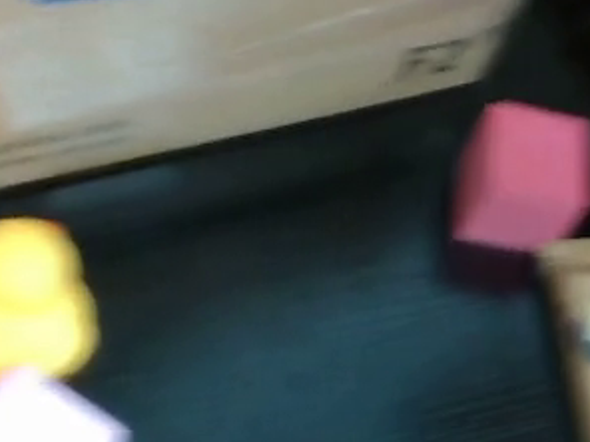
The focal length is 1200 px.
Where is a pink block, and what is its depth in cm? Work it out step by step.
Location: (527, 172)
Opposite edges: (515, 249), (541, 110)
Span in the image = √((541 - 515)² + (249 - 110)²) = 141 px
True span ≈ 5.2 cm
Distance = focal length · true span / span in the image = 1200 · 5.2 / 141 = 44.3 cm
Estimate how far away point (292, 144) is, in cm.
45.9
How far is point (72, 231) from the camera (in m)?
0.42
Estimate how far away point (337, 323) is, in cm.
42.8
